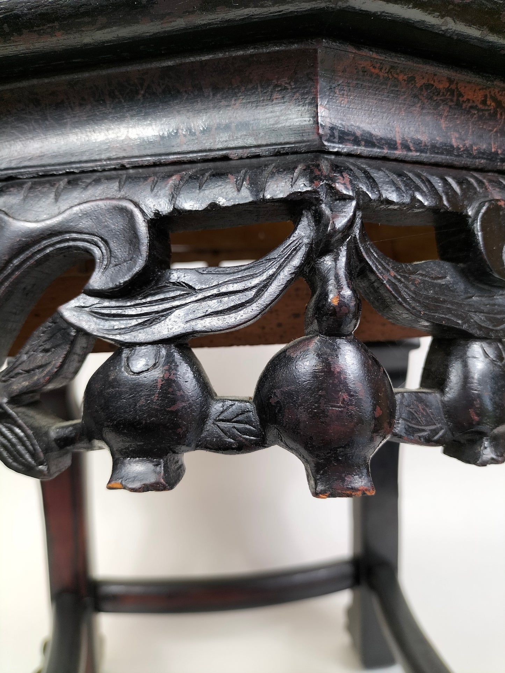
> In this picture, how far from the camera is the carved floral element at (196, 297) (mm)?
246
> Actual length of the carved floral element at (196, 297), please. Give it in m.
0.085
